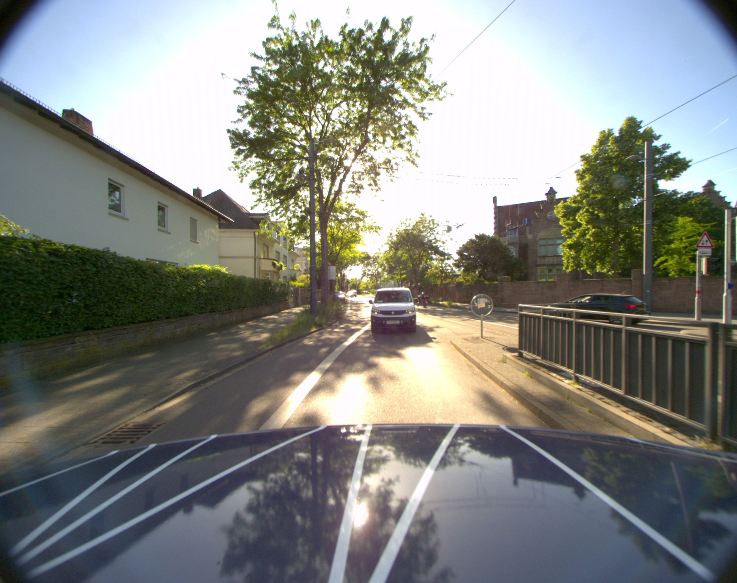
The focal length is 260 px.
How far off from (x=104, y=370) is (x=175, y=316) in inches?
94.1

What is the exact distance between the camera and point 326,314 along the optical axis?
13060 millimetres

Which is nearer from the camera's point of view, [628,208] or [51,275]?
[51,275]

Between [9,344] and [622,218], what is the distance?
3054 centimetres

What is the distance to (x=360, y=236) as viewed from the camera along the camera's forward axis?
1217 inches

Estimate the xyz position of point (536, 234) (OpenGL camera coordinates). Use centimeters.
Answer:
(2682, 960, -4160)

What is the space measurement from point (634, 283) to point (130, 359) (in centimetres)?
2499

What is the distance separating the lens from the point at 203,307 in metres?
8.94

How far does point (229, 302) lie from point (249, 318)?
2512mm

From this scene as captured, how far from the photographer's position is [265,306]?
49.3 feet

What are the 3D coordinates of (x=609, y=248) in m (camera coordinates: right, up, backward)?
(23.33, 4.50, -25.24)

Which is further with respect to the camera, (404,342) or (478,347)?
(404,342)

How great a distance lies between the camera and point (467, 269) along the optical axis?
37529 mm

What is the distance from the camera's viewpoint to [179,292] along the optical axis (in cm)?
751

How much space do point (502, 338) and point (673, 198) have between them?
70.5ft

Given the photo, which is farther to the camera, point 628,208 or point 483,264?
point 483,264

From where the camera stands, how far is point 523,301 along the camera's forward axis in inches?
859

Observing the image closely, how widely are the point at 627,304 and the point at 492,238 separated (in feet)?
92.5

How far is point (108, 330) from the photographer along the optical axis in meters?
5.44

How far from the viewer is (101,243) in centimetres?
1040

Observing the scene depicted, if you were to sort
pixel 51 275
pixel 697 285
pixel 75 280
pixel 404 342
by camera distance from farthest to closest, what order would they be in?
pixel 697 285
pixel 404 342
pixel 75 280
pixel 51 275

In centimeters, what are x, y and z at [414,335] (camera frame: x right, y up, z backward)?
(172, -157, -996)

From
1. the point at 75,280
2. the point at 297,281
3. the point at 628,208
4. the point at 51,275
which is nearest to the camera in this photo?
the point at 51,275
